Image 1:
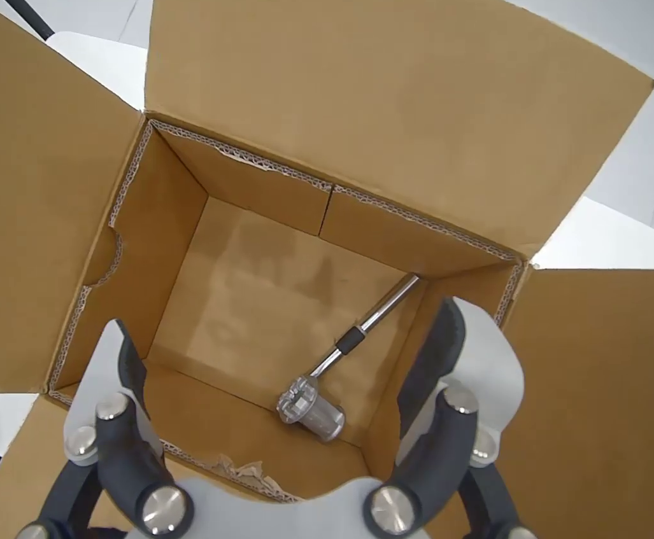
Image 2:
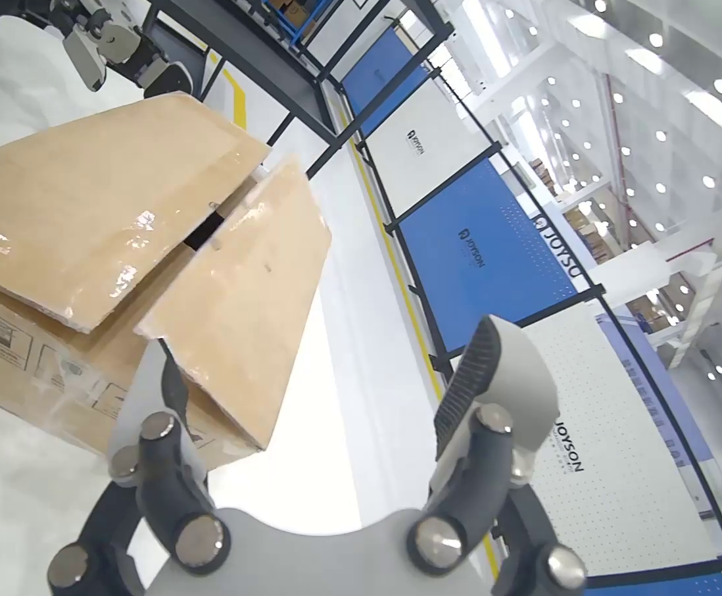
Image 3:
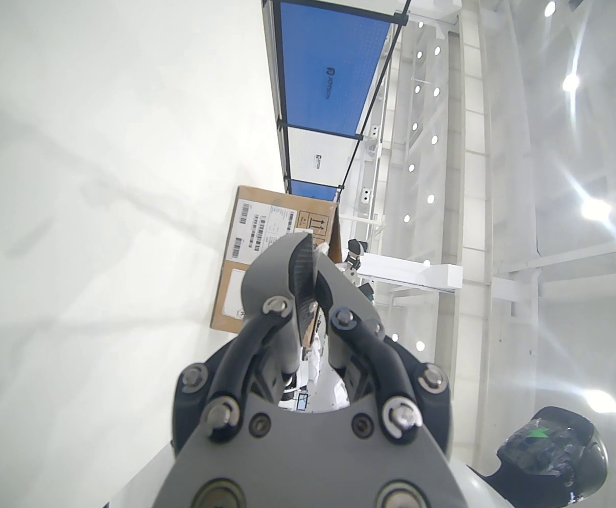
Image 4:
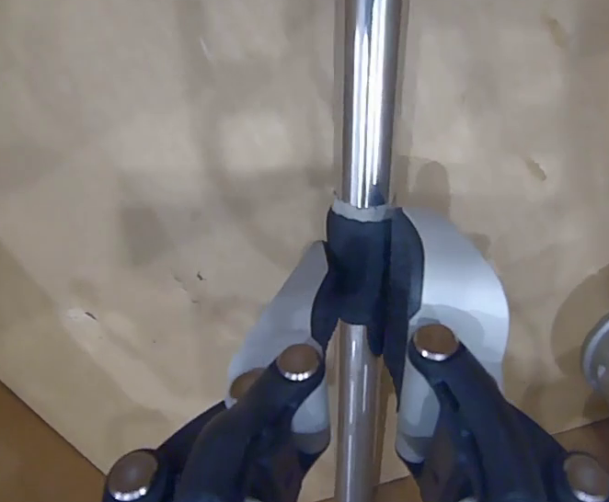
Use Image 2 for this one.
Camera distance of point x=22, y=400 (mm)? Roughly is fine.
205mm
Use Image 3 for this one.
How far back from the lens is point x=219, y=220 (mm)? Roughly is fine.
351mm
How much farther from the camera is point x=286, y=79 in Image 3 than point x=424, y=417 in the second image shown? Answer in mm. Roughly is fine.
493mm
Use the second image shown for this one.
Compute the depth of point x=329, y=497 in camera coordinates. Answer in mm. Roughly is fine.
430mm
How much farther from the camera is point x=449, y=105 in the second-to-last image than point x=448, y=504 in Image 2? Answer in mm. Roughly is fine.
7180mm
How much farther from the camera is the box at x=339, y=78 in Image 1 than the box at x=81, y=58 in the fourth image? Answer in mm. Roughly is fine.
71mm
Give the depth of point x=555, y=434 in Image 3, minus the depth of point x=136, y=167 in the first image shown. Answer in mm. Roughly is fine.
241mm
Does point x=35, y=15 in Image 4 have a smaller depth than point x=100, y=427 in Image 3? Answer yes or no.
Yes
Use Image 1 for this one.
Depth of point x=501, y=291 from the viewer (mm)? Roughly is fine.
243mm
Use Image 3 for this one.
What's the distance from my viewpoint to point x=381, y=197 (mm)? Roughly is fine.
8525mm
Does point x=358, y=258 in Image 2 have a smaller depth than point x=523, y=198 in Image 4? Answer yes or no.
No
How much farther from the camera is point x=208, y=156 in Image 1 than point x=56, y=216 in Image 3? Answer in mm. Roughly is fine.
130mm
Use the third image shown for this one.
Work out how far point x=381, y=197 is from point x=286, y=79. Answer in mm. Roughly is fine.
6622mm
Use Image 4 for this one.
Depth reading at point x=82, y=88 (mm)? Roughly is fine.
127mm
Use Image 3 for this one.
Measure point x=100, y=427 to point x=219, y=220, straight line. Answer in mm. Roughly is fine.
254mm
